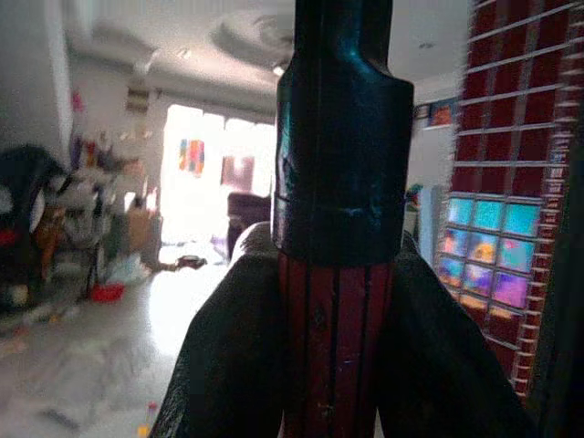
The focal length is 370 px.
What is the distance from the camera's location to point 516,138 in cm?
50.2

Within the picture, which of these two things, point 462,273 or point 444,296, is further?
point 462,273

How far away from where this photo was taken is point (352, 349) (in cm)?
6.3

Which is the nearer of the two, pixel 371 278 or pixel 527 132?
pixel 371 278

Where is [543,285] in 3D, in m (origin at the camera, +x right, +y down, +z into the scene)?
(0.316, 0.088, 0.469)

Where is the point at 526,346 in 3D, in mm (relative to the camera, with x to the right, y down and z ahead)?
(303, 172, 484)

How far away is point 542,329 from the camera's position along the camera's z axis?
472 mm

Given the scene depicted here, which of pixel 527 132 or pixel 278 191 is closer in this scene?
pixel 278 191

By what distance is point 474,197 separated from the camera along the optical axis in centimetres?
54.8

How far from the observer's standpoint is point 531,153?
1.590 feet

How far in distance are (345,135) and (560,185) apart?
51.1cm

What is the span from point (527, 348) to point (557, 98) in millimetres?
322

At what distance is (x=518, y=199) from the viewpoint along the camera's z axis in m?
0.494

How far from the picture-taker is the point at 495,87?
531 mm

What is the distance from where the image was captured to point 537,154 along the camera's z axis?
0.478 metres

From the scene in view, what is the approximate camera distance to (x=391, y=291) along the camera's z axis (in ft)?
0.211

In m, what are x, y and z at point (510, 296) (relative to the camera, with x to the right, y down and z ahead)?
(0.290, 0.108, 0.496)

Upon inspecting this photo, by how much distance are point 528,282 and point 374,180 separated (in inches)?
20.55

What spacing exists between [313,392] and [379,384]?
1.2 cm

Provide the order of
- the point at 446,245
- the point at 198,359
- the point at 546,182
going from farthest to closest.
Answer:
1. the point at 446,245
2. the point at 546,182
3. the point at 198,359

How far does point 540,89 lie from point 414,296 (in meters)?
0.542

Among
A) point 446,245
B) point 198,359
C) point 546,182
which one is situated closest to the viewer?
point 198,359

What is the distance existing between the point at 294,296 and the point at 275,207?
0.015 meters
